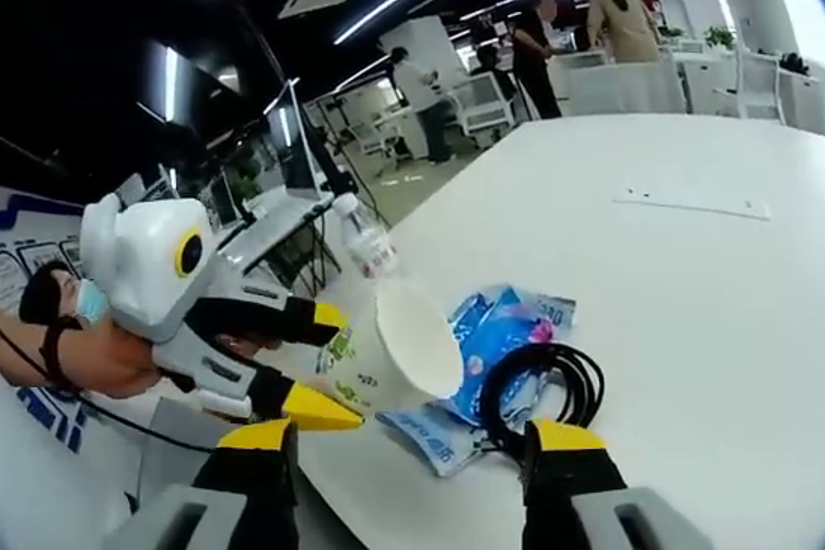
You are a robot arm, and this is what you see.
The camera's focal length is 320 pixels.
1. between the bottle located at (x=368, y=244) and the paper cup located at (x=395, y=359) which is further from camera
My answer is the bottle.
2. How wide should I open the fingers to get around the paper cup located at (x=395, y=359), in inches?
Something like 2.3 inches.
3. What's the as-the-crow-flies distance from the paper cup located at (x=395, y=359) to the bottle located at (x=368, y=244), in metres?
I get 0.278 metres.
